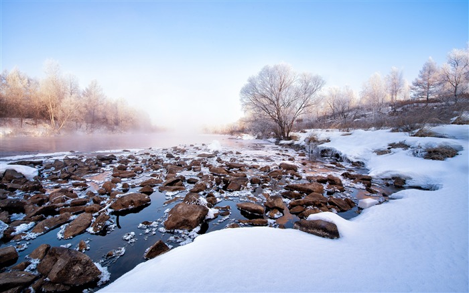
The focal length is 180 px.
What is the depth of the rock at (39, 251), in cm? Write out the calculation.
Edge pixels: (32, 259), (49, 244)
True size ≈ 27.8 cm
Size in the image = sqrt((49 - 32)^2 + (259 - 244)^2) = 23 px
Distance from the camera = focal length * true size / size in the image = 180 * 27.8 / 23 = 217.6 cm
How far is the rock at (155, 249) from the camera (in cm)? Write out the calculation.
Edge pixels: (144, 257), (168, 245)
True size ≈ 36.0 cm
Size in the image = sqrt((168 - 144)^2 + (257 - 245)^2) = 27 px
Distance from the camera = focal length * true size / size in the image = 180 * 36.0 / 27 = 240.0 cm
